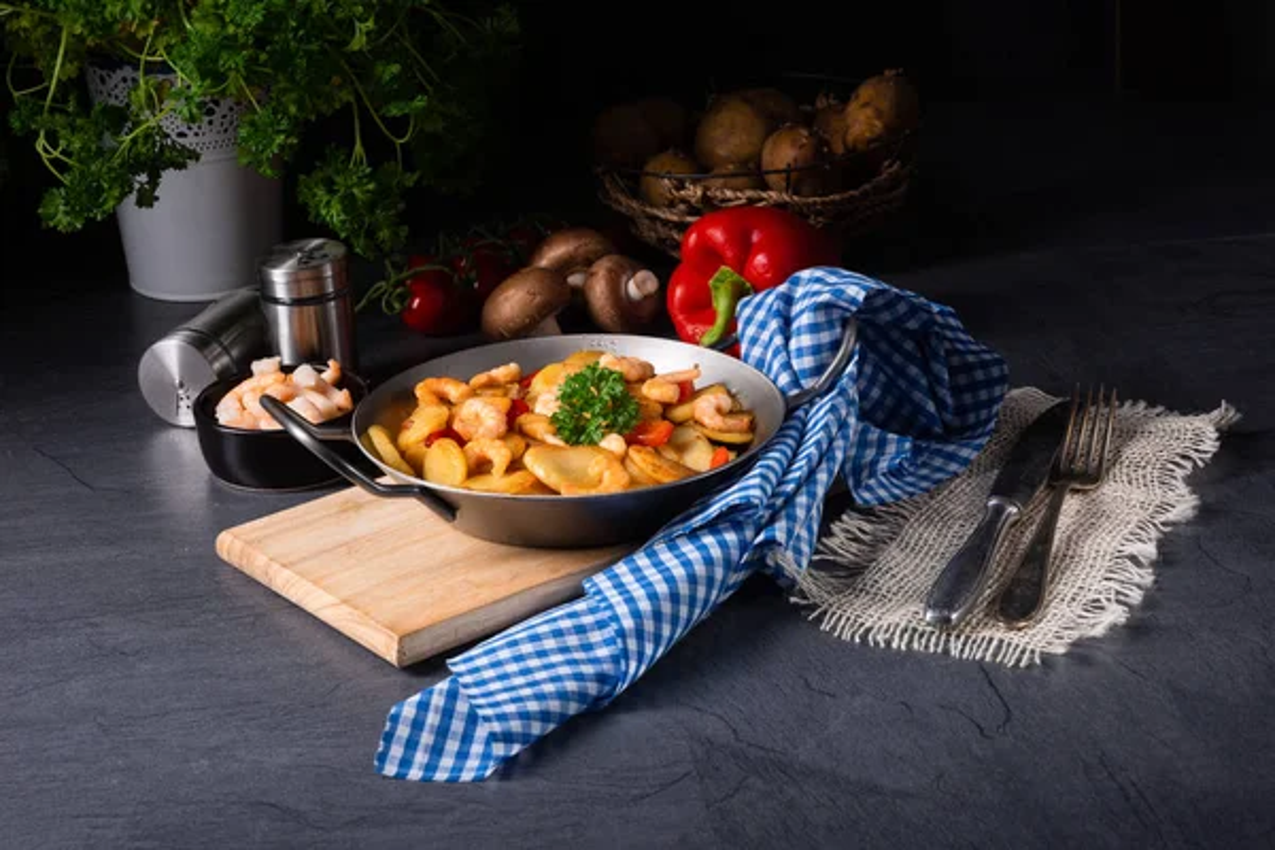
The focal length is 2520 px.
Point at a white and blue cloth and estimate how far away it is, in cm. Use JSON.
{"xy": [734, 528], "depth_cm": 143.6}
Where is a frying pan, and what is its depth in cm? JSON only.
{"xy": [555, 511], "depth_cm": 143.5}
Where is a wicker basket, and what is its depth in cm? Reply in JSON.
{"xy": [808, 207], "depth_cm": 200.8}
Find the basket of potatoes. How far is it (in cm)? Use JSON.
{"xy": [759, 156], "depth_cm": 206.4}
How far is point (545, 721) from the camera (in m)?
1.33
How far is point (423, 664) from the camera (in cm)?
140.7
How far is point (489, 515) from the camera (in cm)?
144.6
